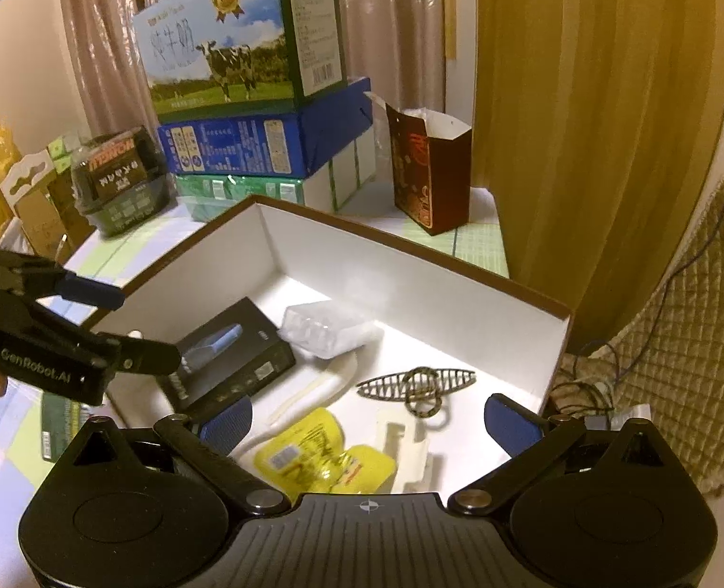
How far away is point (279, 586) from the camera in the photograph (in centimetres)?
3.5

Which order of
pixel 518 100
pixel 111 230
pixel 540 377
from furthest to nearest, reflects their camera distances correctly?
pixel 111 230, pixel 518 100, pixel 540 377

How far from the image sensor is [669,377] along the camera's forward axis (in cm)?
46.3

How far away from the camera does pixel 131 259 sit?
51.4 cm

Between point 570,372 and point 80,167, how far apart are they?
3.420 feet

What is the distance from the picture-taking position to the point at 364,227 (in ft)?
1.008

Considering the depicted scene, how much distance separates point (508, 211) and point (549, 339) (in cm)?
42.2

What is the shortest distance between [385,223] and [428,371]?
0.948 ft

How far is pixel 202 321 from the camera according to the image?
37.2 cm

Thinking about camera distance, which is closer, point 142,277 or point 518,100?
point 142,277

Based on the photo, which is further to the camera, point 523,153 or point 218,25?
point 523,153

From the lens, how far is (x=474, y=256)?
443mm

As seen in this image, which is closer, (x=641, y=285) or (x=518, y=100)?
(x=518, y=100)

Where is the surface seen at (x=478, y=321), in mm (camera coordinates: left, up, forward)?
(-97, -22, 286)

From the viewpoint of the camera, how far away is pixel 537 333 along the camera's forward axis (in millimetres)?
250

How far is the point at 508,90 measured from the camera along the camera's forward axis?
1.462ft

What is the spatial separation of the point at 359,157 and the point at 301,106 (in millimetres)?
201

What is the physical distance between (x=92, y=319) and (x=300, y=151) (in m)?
0.300

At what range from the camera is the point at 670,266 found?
1.732ft

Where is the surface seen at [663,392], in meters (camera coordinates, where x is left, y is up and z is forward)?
(-0.567, -0.177, 0.470)

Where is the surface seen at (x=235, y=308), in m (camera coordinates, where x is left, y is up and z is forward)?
(0.129, -0.014, 0.349)

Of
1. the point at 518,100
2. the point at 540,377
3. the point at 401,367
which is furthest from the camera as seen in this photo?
the point at 518,100

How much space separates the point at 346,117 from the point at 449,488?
19.07 inches
